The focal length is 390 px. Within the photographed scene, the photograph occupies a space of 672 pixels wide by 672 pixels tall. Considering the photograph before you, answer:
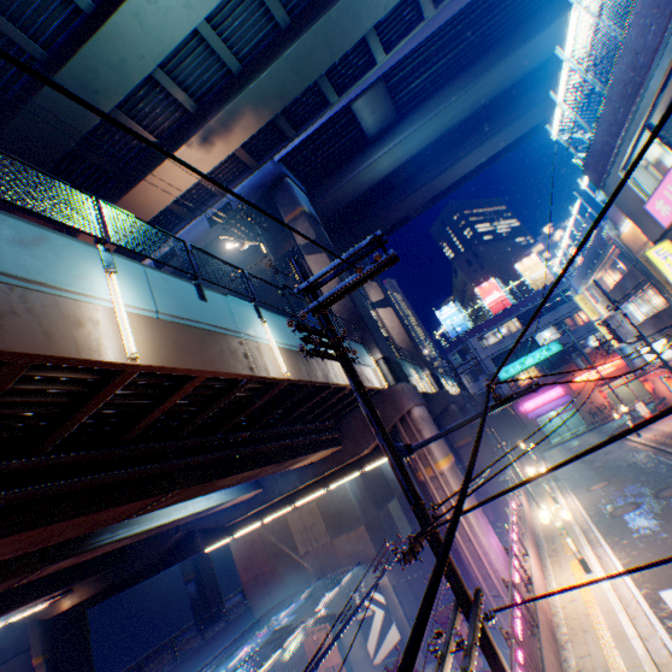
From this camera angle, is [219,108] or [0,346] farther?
[219,108]

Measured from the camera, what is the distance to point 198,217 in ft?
80.9

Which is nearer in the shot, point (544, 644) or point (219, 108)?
point (544, 644)

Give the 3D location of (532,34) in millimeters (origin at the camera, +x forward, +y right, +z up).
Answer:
(23777, 12443, 19126)

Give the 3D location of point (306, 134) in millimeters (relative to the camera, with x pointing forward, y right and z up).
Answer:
(24412, -1938, 13152)

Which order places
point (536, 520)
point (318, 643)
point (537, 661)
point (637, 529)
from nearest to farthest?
point (537, 661), point (637, 529), point (536, 520), point (318, 643)

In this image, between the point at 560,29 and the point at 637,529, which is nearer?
the point at 637,529

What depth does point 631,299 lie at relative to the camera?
2693 cm

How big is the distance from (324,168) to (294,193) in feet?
15.3

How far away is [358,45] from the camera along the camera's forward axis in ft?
64.0

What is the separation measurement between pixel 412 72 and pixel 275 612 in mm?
38051

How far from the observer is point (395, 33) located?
19.9 meters

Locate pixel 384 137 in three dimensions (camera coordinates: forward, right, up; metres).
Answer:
(26.91, 3.46, 14.17)

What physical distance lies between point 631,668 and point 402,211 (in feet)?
104

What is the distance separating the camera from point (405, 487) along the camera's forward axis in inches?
225

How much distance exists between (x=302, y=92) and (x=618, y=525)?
79.6 ft

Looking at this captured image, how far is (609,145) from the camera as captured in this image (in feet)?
44.0

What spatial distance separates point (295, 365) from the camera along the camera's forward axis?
12.1 metres

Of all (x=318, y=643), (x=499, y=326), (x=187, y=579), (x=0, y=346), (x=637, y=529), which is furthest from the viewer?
(x=499, y=326)

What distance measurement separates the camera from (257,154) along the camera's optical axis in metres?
22.9

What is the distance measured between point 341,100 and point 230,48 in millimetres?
7081

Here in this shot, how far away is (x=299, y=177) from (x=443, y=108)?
35.6ft

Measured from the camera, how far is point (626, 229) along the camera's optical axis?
21092 mm
